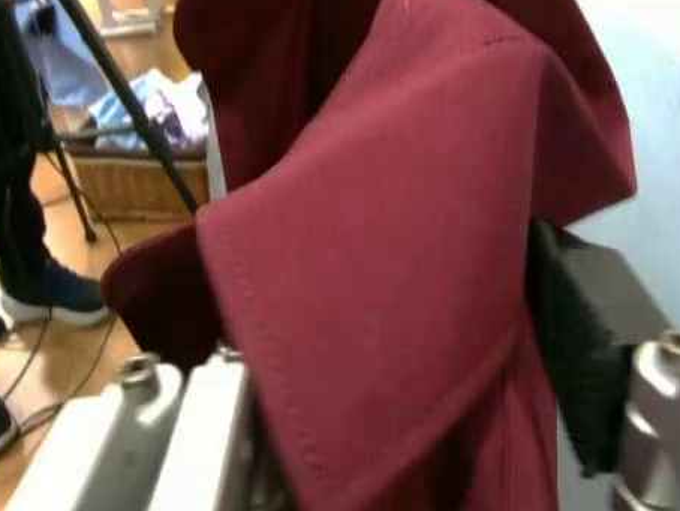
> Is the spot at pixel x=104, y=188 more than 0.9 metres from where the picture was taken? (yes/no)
Yes
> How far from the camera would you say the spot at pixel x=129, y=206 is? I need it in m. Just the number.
1.65
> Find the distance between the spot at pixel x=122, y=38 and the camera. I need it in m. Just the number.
2.75
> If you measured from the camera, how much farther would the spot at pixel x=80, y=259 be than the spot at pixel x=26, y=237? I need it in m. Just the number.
0.34
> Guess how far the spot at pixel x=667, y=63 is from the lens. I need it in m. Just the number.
0.64
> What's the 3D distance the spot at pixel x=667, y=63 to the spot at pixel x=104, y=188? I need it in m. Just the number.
1.55
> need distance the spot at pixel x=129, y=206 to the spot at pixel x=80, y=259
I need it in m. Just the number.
0.19
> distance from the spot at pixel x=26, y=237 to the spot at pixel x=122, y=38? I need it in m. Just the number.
1.79
